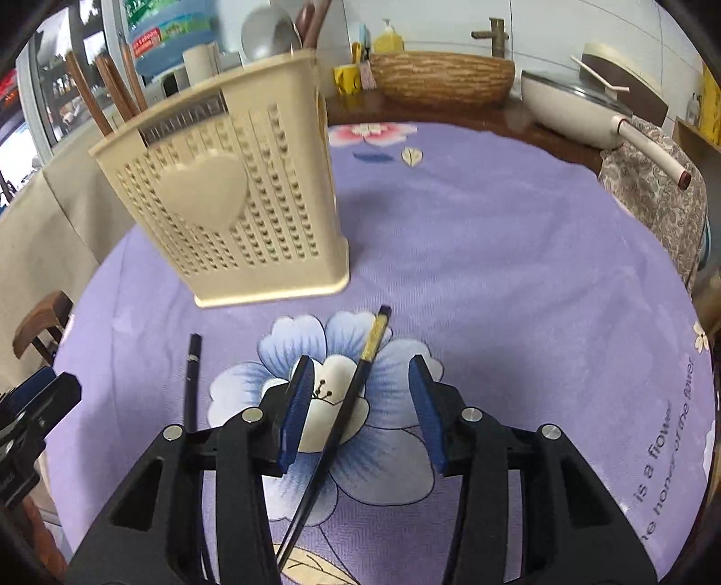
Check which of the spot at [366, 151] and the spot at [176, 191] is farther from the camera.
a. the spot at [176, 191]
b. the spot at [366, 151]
b
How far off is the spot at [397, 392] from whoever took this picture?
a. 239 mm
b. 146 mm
b
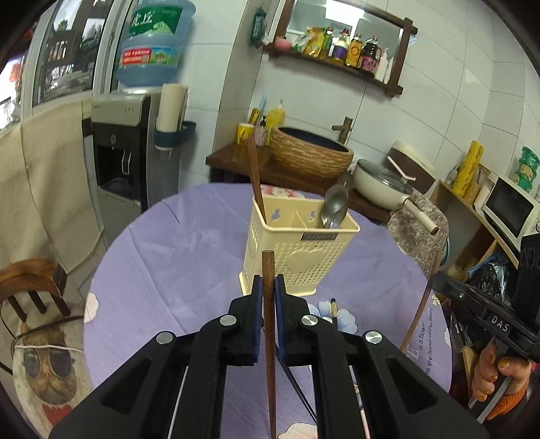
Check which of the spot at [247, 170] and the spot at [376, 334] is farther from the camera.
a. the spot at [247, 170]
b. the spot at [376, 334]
a
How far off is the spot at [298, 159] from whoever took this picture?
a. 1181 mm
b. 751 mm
b
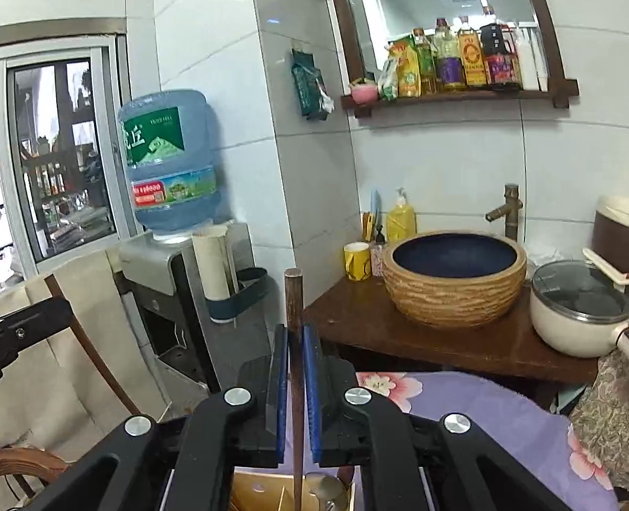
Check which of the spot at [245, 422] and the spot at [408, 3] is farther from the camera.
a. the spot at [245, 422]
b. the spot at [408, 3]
b
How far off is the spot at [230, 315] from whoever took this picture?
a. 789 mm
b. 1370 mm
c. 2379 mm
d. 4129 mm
a
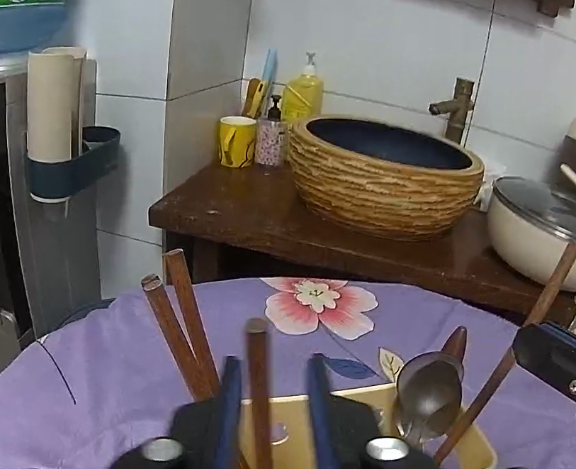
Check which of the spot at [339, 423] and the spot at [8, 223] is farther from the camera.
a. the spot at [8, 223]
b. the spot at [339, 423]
a
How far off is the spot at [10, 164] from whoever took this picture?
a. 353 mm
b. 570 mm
b
